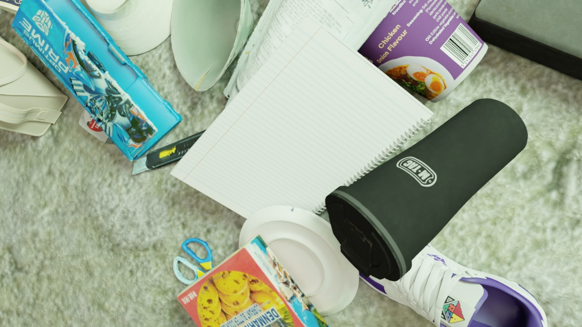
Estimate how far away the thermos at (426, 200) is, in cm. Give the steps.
Edge pixels: (345, 257), (500, 101)
True size parallel to the image plane ~ 23.0 cm
Apparent size = sqrt((500 - 345)**2 + (257 - 101)**2) = 220 px
Focal length ~ 470 px
Depth = focal length * true size / apparent size = 470 * 23.0 / 220 = 49.1 cm
